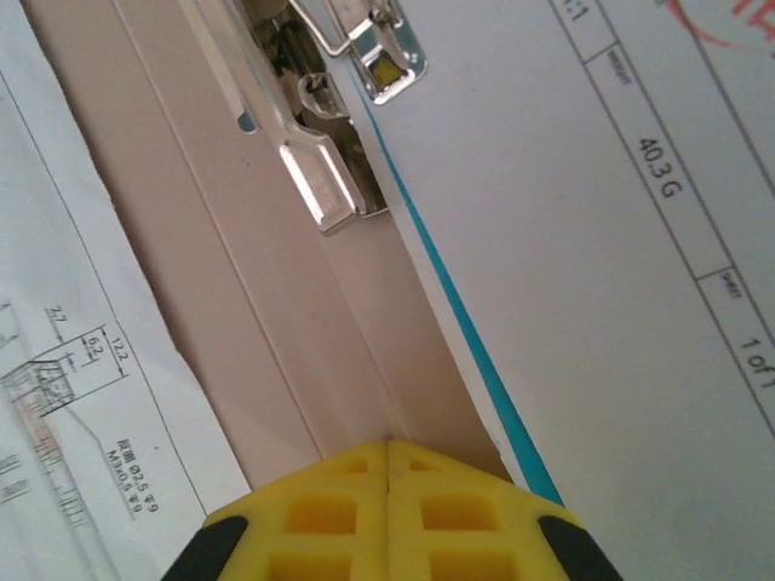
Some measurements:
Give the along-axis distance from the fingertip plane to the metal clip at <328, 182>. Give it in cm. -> Still 1.4 centimetres.
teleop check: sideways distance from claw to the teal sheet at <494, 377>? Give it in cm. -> About 1.7 centimetres right.
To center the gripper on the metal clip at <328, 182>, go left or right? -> Confirmed: left.
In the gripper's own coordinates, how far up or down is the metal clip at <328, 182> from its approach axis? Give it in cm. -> It's 5.3 centimetres up in the gripper's frame.
